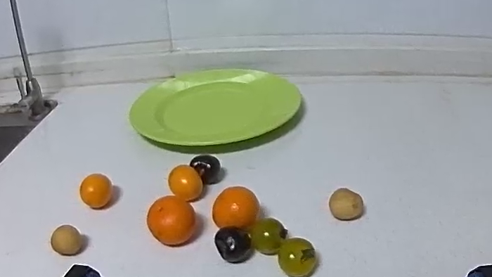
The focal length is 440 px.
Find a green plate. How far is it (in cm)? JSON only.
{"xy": [216, 107], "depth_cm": 56.5}
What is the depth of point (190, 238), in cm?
35.4
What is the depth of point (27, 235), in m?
0.35
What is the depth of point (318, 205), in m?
0.39
